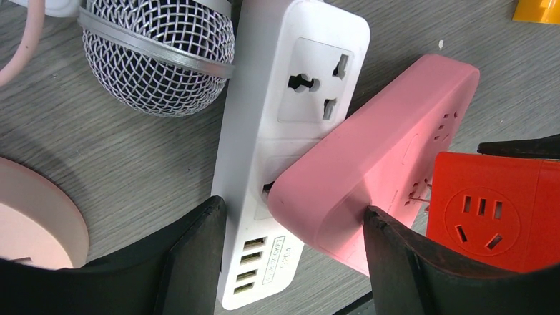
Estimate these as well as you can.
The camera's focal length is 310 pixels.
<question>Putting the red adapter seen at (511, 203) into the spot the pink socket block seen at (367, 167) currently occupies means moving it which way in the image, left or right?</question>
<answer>left</answer>
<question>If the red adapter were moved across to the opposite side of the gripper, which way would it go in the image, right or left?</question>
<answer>left</answer>
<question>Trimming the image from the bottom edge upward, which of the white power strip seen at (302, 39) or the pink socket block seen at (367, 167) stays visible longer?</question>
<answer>the white power strip</answer>
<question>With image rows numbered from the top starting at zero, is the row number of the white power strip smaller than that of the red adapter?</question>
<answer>yes</answer>
